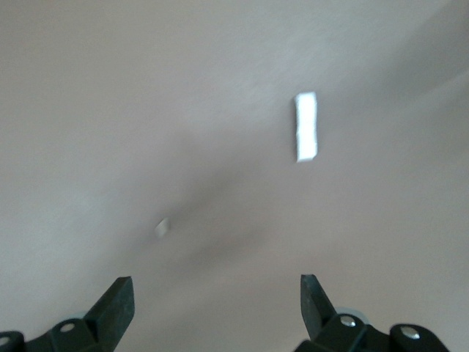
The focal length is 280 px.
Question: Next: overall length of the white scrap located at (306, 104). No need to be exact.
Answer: 8cm

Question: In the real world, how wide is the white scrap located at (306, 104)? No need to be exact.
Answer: 2cm

